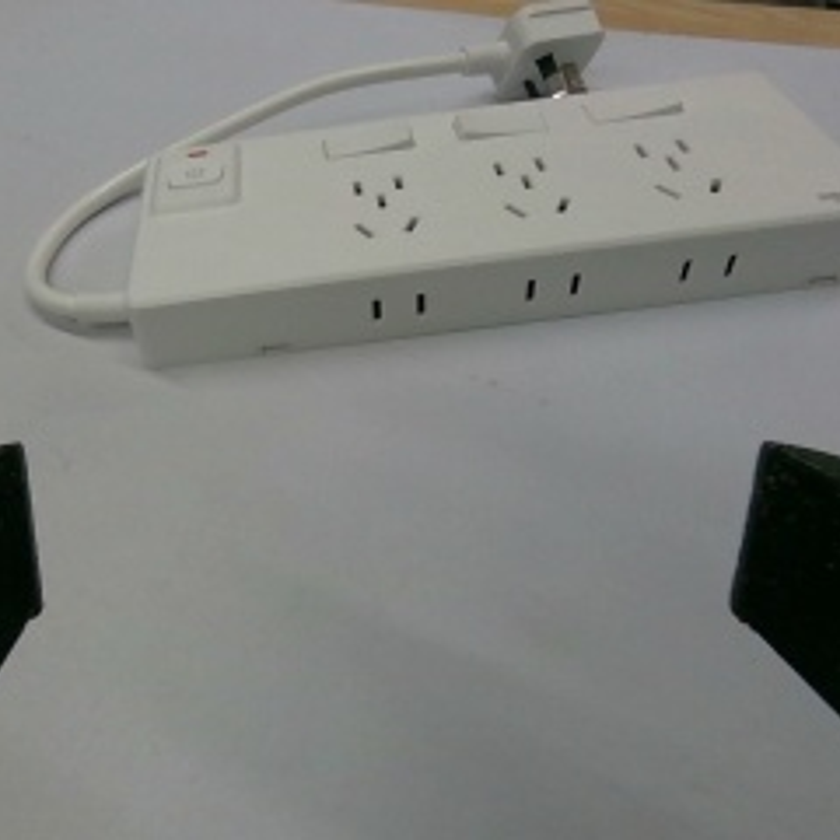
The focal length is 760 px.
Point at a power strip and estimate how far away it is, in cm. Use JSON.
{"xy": [502, 211], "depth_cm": 22.1}
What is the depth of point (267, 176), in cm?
24.7
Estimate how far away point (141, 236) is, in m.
0.232
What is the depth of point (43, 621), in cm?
17.5
